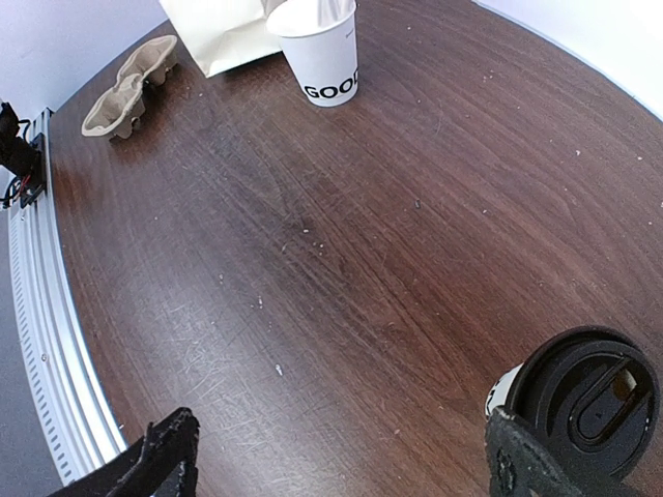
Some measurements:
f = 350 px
Can you tell me the distance from the gripper's fingers to the black lid in cm?
about 11.4cm
